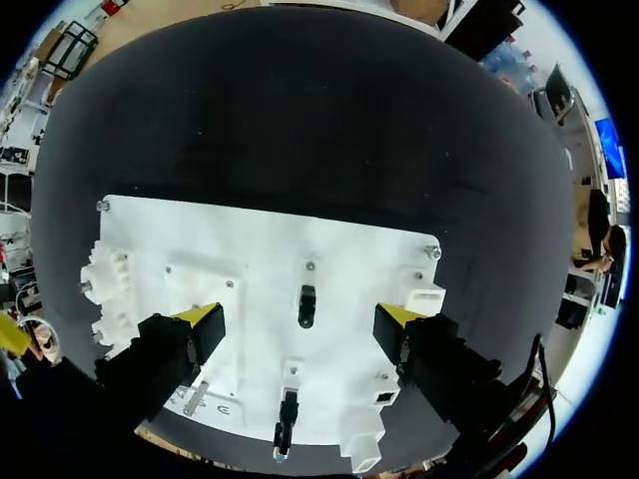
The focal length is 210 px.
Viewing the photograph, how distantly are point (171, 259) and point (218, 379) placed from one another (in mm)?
108

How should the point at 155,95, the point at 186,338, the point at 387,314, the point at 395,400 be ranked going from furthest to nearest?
the point at 395,400 → the point at 155,95 → the point at 387,314 → the point at 186,338

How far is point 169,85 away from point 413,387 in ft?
1.213

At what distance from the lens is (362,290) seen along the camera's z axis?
134mm

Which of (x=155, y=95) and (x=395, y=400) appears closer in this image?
(x=155, y=95)

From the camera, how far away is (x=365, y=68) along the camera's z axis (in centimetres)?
12.7

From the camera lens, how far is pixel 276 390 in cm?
14.1

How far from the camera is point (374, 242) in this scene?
0.132m

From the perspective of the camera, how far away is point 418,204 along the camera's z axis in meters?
0.135

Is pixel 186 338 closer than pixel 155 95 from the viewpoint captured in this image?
Yes

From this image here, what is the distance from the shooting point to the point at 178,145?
131 millimetres

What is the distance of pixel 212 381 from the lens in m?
0.136

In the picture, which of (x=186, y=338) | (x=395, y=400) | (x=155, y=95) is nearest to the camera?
(x=186, y=338)

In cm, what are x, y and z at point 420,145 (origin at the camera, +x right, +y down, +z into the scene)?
(8.4, -6.6, 13.2)

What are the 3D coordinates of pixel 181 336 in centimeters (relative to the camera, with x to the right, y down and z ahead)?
(-4.8, 3.9, 6.3)

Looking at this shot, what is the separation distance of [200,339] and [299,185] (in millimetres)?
106

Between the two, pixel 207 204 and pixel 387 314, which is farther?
pixel 207 204

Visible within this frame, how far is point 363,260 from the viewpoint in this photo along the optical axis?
0.133 m

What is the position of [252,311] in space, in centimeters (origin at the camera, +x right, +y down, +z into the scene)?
(-3.8, 5.4, 13.6)

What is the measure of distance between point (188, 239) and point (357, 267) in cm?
11.8

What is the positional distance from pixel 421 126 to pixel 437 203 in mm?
61

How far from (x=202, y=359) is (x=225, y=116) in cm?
15.4

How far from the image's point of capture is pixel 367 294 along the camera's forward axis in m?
0.134
